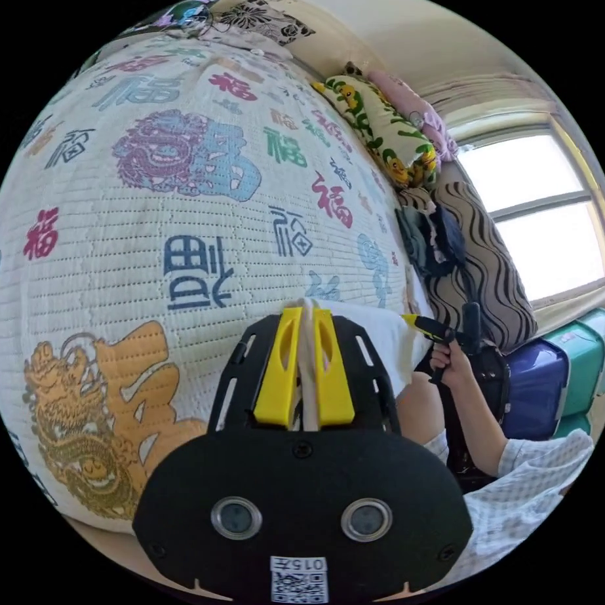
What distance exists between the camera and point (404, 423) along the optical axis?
16.59 inches

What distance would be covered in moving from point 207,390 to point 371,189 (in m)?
0.86

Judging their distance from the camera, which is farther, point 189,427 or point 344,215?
point 344,215

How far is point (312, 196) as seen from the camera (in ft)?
1.14

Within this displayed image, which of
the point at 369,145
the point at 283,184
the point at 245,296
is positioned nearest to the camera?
the point at 245,296

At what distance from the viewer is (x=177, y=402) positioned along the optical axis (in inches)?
5.55

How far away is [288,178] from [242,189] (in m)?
0.12

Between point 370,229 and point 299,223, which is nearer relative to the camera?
point 299,223

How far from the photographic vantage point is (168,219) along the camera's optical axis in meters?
0.16

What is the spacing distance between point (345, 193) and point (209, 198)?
398mm

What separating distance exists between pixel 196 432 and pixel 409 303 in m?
0.74

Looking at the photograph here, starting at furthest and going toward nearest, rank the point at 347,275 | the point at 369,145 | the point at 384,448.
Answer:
1. the point at 369,145
2. the point at 347,275
3. the point at 384,448

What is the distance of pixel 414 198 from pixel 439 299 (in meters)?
0.77

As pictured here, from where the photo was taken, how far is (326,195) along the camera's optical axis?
38.7cm

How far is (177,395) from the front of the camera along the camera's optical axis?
0.468ft

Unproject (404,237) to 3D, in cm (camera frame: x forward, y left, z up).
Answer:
(85.6, -53.9, 34.8)

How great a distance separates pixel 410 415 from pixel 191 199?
0.70 metres

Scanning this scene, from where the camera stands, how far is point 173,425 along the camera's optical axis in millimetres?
130

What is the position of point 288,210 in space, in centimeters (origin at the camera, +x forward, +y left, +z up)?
(29.2, 2.4, 15.6)

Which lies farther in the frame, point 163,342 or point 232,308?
point 232,308

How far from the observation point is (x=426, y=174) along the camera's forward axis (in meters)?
1.05

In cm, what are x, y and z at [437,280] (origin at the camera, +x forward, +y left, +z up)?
(103.8, -91.1, 15.4)

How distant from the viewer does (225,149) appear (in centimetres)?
22.3
